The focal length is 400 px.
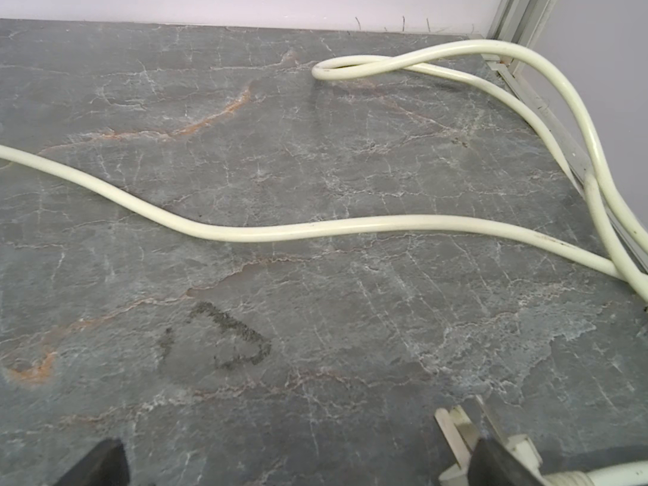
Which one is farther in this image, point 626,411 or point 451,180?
point 451,180

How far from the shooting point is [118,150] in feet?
0.81

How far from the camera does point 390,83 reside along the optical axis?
33.3 cm

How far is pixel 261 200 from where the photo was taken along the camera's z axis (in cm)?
23.6

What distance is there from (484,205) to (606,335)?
89 mm

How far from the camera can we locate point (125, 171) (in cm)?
23.7

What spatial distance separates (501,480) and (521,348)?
0.430 ft

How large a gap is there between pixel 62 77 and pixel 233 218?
187mm

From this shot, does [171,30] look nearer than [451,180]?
No

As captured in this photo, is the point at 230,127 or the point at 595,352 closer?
the point at 595,352

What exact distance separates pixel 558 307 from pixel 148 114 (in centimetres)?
27.5

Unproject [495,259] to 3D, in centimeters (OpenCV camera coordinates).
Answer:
(9.5, 0.8, 23.2)

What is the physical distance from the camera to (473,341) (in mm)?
199

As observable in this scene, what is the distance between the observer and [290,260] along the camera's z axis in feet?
0.70

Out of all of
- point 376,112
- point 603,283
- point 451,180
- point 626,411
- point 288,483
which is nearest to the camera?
point 288,483

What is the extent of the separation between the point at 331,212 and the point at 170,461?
143 mm

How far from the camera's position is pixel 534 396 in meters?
0.19

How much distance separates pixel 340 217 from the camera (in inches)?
9.32

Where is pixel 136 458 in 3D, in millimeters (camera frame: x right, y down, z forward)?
(-71, 76, 149)

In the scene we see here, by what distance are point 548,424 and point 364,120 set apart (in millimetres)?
208

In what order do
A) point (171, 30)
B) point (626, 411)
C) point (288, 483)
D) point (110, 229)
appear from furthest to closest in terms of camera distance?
point (171, 30), point (110, 229), point (626, 411), point (288, 483)

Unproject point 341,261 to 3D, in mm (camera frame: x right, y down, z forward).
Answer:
(9, 9, 217)

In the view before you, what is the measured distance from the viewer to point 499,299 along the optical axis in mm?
216
